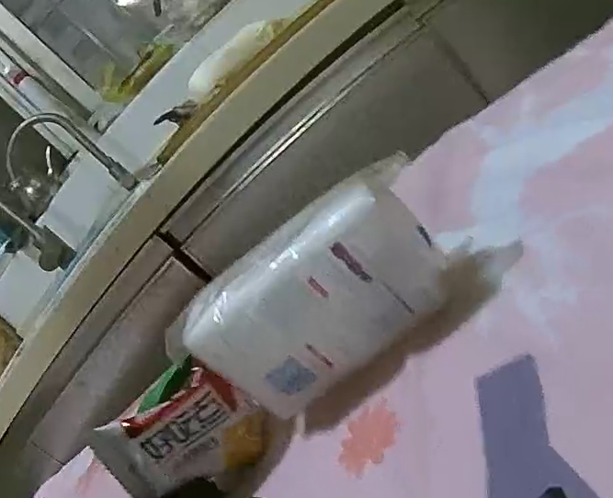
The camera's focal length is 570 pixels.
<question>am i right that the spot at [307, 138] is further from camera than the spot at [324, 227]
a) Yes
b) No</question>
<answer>a</answer>
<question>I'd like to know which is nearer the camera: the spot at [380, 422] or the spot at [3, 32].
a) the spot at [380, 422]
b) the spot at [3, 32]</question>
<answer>a</answer>
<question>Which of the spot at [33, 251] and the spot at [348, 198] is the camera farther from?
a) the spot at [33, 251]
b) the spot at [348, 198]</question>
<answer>a</answer>
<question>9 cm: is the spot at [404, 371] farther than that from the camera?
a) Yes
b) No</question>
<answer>a</answer>
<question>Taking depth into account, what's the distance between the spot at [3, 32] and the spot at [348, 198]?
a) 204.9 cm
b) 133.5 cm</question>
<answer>b</answer>
